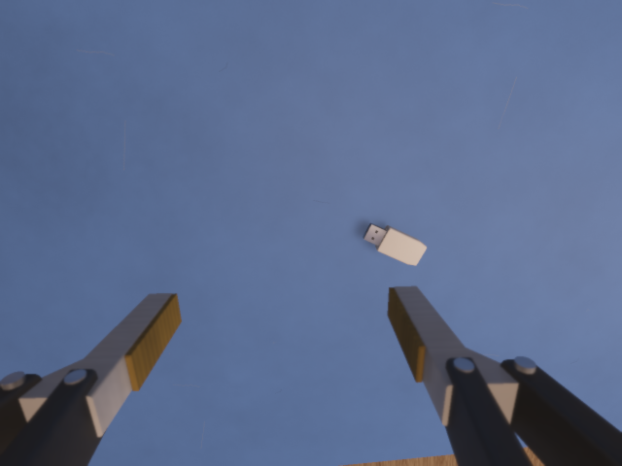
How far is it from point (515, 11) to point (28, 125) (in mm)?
305

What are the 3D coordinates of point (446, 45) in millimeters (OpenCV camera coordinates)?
(82, -113, 202)

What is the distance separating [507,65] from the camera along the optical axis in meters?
0.207

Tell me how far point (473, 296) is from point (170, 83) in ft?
0.843

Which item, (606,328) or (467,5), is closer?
(467,5)

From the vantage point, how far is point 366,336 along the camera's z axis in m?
0.265

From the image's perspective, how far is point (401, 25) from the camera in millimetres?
199

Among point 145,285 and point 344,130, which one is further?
point 145,285

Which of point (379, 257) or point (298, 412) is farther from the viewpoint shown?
point (298, 412)

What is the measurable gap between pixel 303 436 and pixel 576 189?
289mm

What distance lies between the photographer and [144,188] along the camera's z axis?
225 millimetres

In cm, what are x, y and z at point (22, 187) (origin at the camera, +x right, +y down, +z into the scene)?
(-19.1, -3.0, 22.3)

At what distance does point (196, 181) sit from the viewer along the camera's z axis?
0.735 ft

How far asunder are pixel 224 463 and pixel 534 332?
0.944 feet

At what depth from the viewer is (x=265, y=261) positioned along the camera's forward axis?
0.243 m

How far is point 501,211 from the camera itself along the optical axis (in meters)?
0.235

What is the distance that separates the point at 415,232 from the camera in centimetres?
23.9
